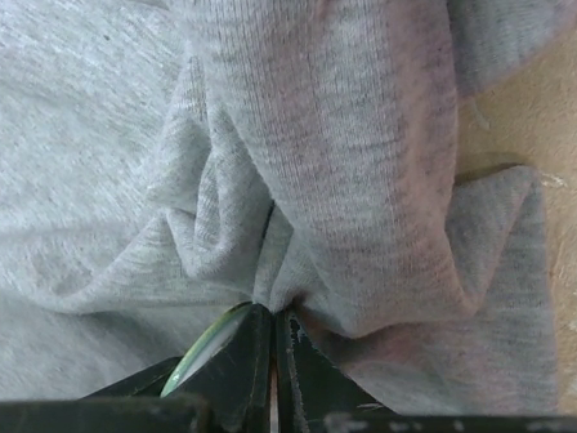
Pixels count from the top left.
By my estimate, the surface at (267, 34) is 9 cm from the camera.
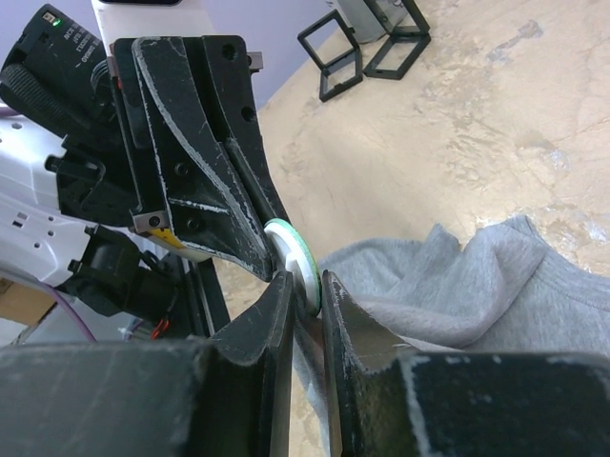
By my estimate, the surface at (153, 133) is 17 cm from the camera.
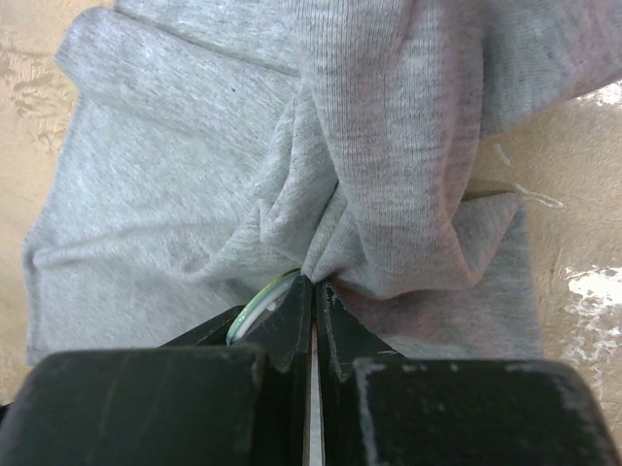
By my estimate, the surface at (569, 105) is 12 cm from the camera.
